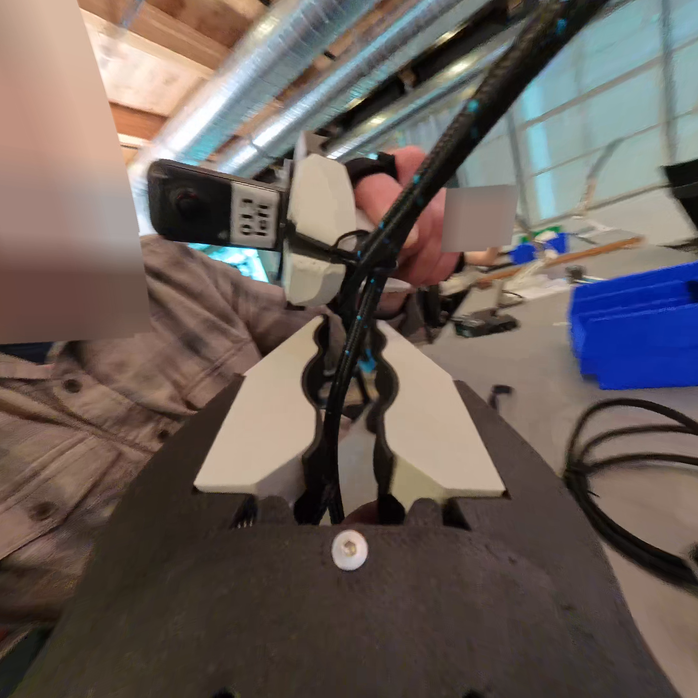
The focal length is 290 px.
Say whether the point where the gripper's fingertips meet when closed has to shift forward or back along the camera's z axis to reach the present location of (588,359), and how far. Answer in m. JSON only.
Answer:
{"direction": "forward", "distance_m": 0.222}

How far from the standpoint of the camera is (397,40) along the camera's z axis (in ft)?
8.523

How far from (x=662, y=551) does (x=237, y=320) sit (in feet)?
1.446

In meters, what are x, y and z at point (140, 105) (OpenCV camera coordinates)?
(-2.194, -2.561, 3.077)

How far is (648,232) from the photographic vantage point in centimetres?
375.3

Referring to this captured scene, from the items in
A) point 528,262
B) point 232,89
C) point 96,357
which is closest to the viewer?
point 96,357

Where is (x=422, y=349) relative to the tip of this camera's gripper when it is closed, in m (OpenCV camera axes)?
(0.200, 0.017, 0.647)

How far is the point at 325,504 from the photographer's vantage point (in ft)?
0.371

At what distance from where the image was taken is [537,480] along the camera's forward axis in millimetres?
65

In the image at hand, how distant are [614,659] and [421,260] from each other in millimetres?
163

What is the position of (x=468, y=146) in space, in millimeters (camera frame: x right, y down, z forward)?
(30, -50, 72)

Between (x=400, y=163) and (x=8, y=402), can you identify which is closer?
(x=400, y=163)

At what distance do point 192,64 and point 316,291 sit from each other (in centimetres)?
386.8

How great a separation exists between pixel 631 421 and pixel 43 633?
0.610 meters

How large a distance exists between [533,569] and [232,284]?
0.424 m

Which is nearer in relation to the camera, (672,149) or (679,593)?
(679,593)

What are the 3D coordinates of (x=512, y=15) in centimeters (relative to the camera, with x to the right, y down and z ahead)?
(190.2, -387.8, 340.9)

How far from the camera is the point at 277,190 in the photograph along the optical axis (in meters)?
0.206

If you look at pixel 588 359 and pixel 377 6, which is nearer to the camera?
pixel 588 359

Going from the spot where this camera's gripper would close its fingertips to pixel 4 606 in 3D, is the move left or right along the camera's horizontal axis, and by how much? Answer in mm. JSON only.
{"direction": "left", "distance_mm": 242}

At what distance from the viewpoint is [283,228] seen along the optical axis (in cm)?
20.6

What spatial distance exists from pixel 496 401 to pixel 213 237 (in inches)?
16.21

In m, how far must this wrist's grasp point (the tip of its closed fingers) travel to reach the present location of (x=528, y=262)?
2.006

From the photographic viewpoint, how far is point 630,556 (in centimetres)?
20.5

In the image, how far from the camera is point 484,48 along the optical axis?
335.7 centimetres

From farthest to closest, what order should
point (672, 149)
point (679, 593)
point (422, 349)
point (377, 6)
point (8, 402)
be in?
point (672, 149) → point (377, 6) → point (422, 349) → point (8, 402) → point (679, 593)

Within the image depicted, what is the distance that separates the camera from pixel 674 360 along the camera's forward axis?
1.095ft
